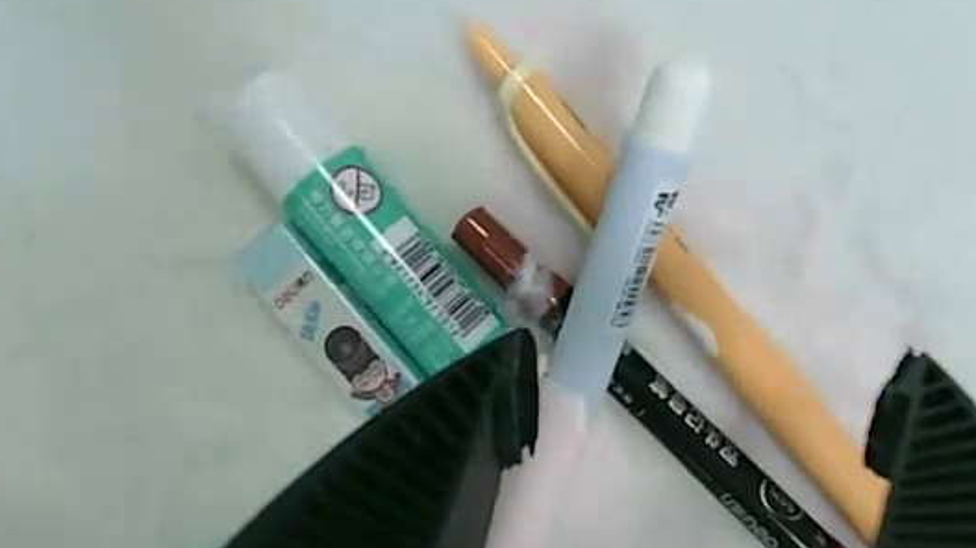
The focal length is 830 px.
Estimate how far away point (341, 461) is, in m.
0.11
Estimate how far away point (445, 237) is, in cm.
19.2
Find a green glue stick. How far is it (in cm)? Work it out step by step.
Position in the image: (339, 204)
Opposite edges: (319, 253), (394, 189)
Apparent size = √((394 − 319)² + (253 − 189)²) = 99 px
Actual size ≈ 2.2 cm
Depth = focal length × actual size ÷ apparent size = 830 × 2.2 ÷ 99 = 18.4 cm
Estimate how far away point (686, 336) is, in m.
0.20
